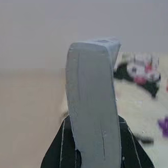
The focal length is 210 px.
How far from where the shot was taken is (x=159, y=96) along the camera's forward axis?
567mm

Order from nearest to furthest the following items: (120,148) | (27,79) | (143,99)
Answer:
1. (120,148)
2. (143,99)
3. (27,79)

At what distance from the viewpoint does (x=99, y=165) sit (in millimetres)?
67

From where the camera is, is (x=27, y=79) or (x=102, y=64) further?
(x=27, y=79)

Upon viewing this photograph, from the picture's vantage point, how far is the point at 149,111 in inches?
19.57

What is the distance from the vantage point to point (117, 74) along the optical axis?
2.214 ft

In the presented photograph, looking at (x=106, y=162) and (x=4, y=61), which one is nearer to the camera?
(x=106, y=162)

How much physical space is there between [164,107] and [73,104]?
495 millimetres

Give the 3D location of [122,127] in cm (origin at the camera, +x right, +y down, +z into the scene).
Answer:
(1.5, 1.7, 8.0)

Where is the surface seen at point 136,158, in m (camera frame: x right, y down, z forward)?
(0.017, 0.024, 0.067)

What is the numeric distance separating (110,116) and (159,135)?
391 mm

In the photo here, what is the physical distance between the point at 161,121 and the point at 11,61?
59.0 cm

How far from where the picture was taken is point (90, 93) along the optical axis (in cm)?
6.9

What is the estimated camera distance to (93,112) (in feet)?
0.223

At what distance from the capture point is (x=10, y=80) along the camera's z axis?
785 mm

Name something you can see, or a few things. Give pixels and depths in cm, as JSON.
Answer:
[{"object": "book", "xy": [93, 112], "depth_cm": 6.8}]

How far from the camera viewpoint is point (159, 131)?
429 millimetres
